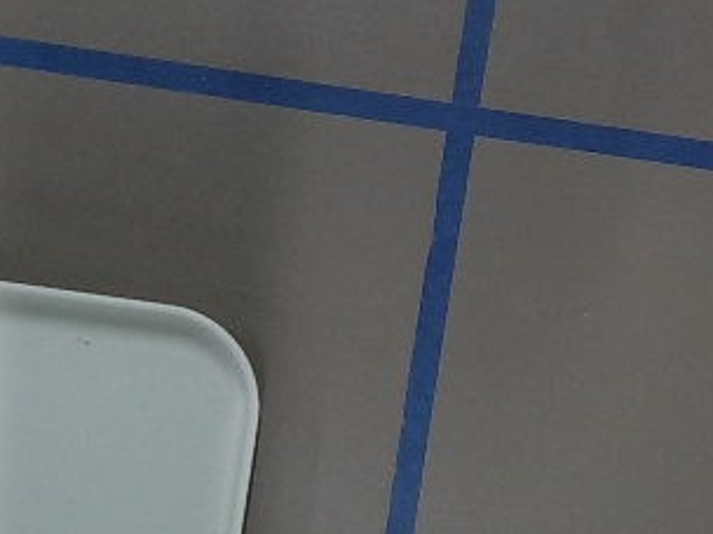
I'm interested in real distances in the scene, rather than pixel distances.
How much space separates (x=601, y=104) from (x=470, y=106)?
0.155 ft

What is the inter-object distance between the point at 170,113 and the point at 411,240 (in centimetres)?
9.7

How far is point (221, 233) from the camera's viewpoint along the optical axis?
1.271 ft

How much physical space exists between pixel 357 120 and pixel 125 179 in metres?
0.09

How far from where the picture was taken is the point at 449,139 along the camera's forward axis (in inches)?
15.22

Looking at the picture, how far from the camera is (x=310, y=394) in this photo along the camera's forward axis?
387 mm

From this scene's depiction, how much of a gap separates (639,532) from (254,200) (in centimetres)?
18.2

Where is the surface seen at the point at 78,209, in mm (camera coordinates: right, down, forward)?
(-99, -21, 388)

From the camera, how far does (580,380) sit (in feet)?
1.27

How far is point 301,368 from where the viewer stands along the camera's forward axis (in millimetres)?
387

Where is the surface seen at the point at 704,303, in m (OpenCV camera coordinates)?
(0.125, 0.013, 0.386)

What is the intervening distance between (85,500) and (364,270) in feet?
0.42

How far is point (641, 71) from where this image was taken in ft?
1.27

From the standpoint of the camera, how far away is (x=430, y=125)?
15.22 inches

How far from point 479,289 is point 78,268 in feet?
0.47

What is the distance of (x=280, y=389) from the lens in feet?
1.27

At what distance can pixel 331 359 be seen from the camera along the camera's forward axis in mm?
387

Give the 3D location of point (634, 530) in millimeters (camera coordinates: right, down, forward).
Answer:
(99, 94, 386)
